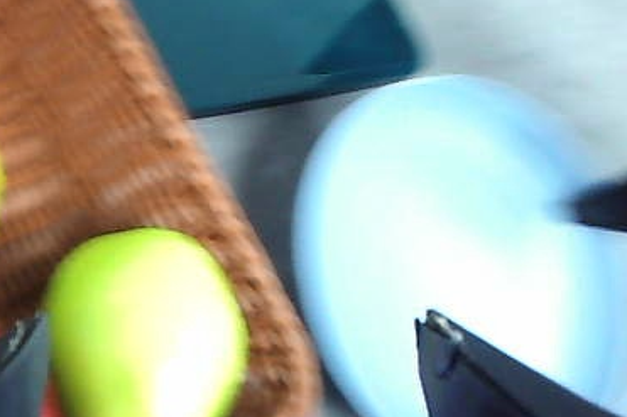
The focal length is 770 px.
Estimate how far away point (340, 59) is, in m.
0.492
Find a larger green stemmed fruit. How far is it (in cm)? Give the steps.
Pixel: (149, 338)
Edges: (44, 303), (234, 400)
Size in pixels = sqrt((234 - 44)**2 + (400 - 303)**2) = 213 px
Physical size ~ 7.5 cm
Distance from the camera = focal length * physical size / size in pixels = 770 * 7.5 / 213 = 27.1 cm
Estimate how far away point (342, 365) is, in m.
0.380
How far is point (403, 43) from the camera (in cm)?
53.6
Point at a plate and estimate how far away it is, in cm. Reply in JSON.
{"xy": [438, 183], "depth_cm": 49.3}
